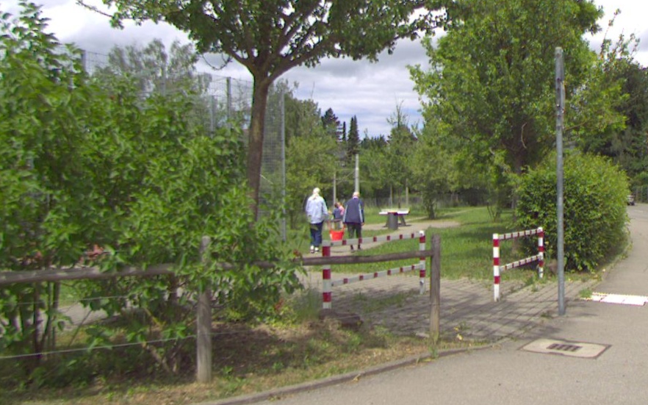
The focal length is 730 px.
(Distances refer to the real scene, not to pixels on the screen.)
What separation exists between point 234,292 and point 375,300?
4078mm

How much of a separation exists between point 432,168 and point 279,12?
38838mm

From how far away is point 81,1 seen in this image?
7211 mm

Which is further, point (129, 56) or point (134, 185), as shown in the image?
point (129, 56)

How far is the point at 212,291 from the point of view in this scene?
5.42 meters

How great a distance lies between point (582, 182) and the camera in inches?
501

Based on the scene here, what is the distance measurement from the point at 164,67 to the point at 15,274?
17201mm

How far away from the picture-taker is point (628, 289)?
10.8 metres

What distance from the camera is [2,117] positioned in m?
5.37

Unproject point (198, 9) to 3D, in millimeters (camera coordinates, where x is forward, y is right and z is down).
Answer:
(7151, -1169, -1778)

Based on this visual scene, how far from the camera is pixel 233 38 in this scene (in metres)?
7.36

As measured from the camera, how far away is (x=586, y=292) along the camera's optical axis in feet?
33.8

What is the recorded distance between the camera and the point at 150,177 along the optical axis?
18.0 ft

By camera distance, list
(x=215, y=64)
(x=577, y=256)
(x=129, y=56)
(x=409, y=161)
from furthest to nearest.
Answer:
(x=409, y=161) > (x=129, y=56) > (x=577, y=256) > (x=215, y=64)

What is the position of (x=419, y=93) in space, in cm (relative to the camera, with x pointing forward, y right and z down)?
(1407, 189, -204)

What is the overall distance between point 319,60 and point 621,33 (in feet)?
25.3

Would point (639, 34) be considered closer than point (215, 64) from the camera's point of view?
No

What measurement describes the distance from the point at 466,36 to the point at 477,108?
4.68 ft

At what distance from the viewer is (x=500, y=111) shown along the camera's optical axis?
46.9 ft

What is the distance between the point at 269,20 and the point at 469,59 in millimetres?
8366

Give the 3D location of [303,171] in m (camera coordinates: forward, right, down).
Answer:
(34.97, -0.90, -1.40)

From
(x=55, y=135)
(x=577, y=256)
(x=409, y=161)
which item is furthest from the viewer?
(x=409, y=161)

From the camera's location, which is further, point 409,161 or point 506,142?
point 409,161
